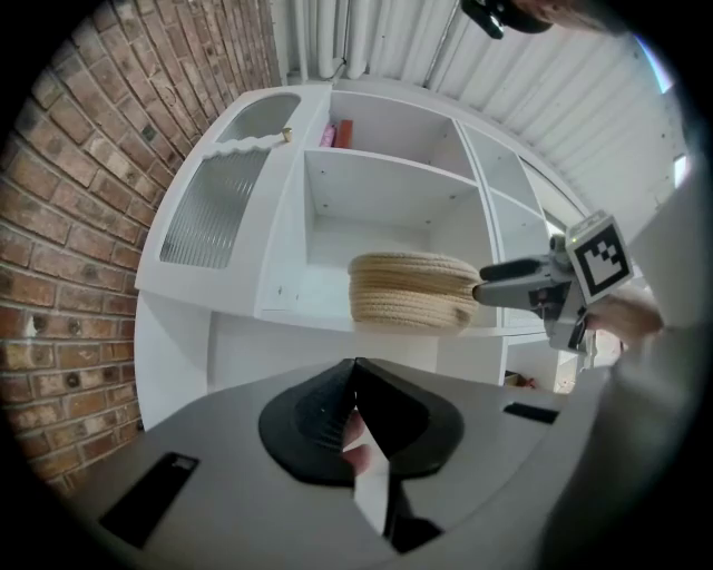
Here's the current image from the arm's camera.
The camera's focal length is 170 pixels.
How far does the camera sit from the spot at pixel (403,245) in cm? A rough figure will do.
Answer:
52 cm
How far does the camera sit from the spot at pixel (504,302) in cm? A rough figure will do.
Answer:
16 cm
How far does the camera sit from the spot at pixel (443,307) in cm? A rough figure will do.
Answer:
20 cm
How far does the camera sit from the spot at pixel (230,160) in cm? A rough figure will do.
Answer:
25 cm
